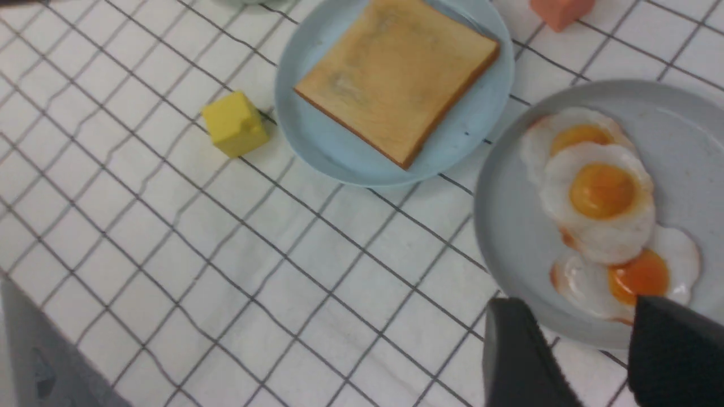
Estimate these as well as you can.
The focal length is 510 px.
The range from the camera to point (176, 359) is 0.388 metres.
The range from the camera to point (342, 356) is 0.363 metres.
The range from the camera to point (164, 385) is 0.384 metres.
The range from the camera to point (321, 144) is 0.411 metres.
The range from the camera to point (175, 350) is 0.390 metres.
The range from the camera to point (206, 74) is 0.456 metres.
